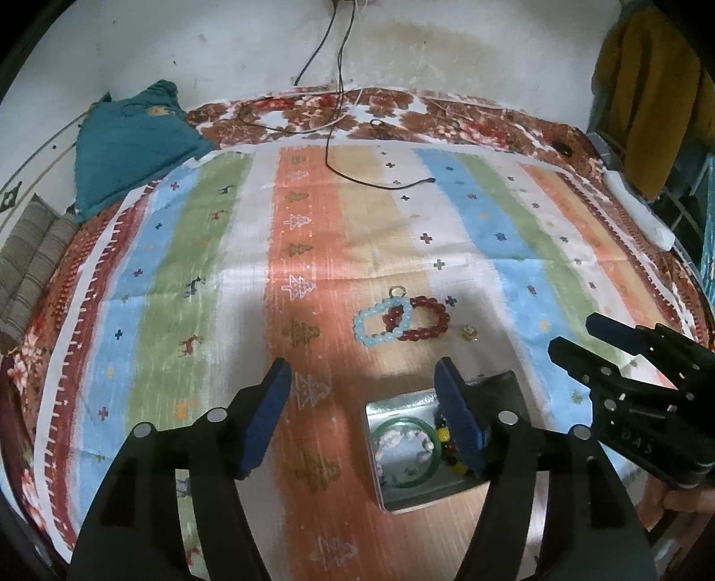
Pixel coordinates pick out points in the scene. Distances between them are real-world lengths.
* **the spot at x=250, y=112–the spot at x=274, y=140 distance:** 22.7 centimetres.
* **distance from the spot at x=222, y=195 to the spot at x=317, y=105:** 48.9 centimetres.
* **the spot at x=222, y=195 depth from viewpoint:** 44.0 centimetres.
* **the spot at x=274, y=140 observed depth:** 58.2 centimetres.
